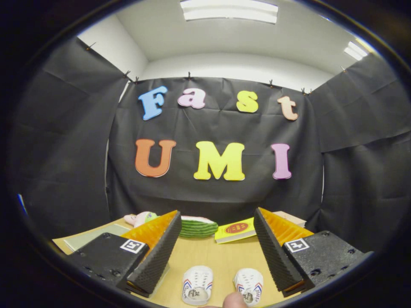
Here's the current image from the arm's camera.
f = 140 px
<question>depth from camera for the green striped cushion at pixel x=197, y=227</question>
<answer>60.0cm</answer>
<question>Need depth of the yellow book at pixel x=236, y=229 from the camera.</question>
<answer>61.5cm</answer>
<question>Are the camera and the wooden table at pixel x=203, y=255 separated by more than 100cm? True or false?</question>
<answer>false</answer>
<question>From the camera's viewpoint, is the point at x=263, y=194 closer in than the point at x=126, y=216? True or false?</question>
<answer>false</answer>
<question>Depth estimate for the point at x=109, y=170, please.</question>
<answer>96.4cm</answer>
